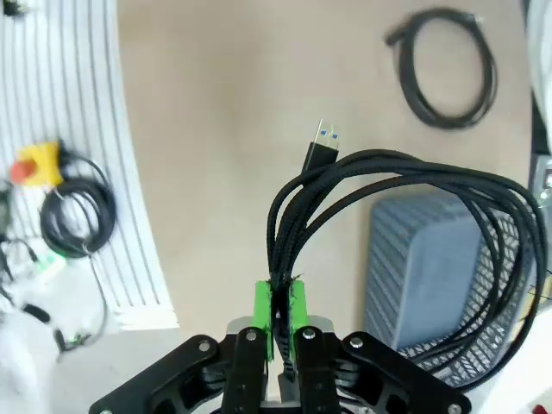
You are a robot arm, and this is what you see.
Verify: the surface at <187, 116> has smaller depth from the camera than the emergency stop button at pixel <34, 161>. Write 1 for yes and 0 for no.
1
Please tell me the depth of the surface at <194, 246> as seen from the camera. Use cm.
Estimated at 38.3 cm.
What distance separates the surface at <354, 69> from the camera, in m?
I'd say 0.331 m.
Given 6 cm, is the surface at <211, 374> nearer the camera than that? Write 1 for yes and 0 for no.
0
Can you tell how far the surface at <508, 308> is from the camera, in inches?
Roughly 14.0 in.
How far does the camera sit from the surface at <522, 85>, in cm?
Close to 35.0 cm.
